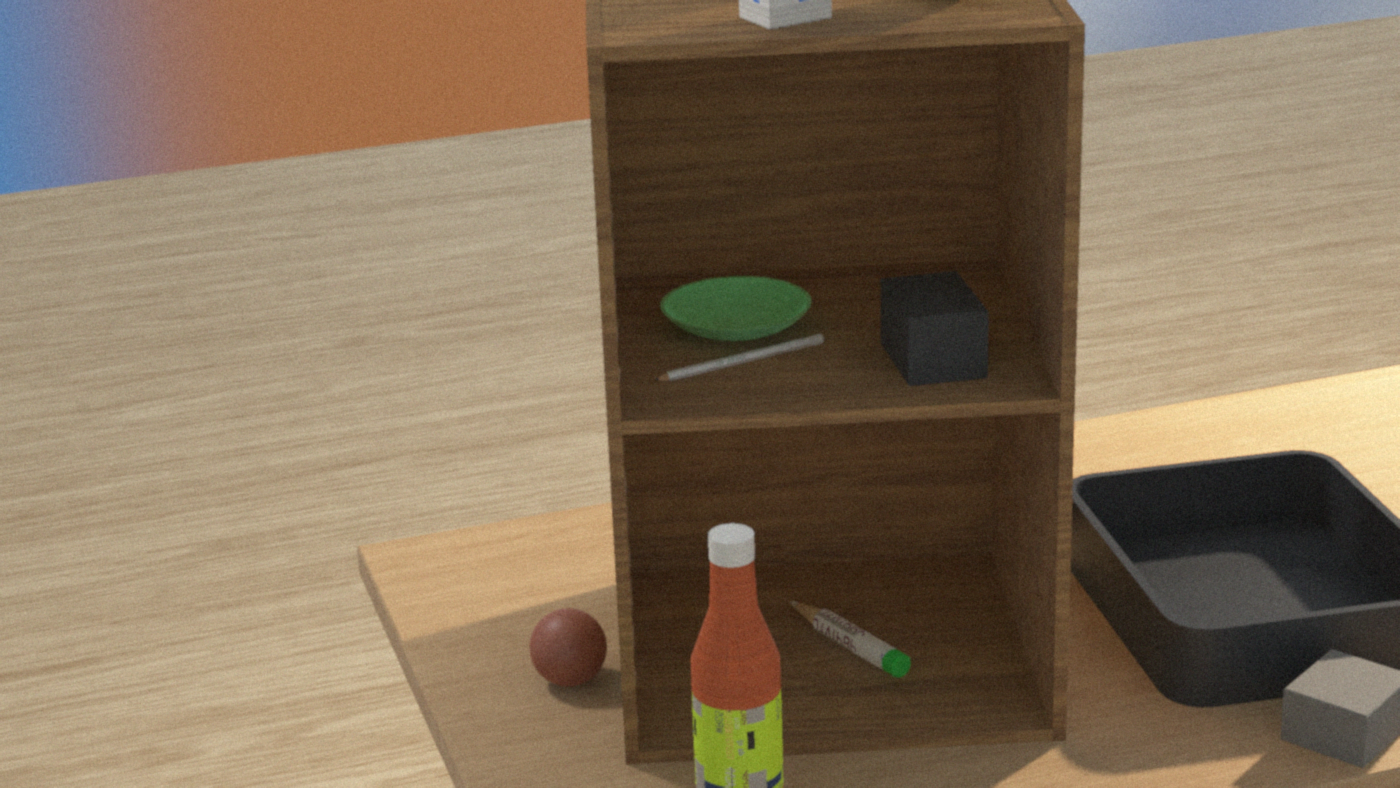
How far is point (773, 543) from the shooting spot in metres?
2.03

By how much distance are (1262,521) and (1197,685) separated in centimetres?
31.6

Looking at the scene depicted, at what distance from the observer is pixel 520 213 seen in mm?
5716

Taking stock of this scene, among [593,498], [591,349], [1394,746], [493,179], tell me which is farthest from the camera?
[493,179]

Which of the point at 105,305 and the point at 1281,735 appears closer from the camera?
the point at 1281,735

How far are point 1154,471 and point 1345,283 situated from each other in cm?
322.0

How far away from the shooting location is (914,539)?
2.04 m

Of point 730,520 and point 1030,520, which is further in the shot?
point 730,520

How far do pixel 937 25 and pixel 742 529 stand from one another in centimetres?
35.3

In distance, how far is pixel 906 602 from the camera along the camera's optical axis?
1971 millimetres

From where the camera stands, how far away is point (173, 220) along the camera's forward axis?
5.76 metres

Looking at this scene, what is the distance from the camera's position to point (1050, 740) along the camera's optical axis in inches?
70.35

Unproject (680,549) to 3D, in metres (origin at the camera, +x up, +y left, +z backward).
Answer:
(-0.129, 0.016, -2.029)

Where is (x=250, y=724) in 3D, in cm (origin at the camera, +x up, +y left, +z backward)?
(-48.9, 66.4, -360.7)

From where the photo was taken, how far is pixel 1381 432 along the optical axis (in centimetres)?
226.4

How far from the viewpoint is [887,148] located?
1901mm

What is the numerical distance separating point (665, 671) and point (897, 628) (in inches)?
7.55
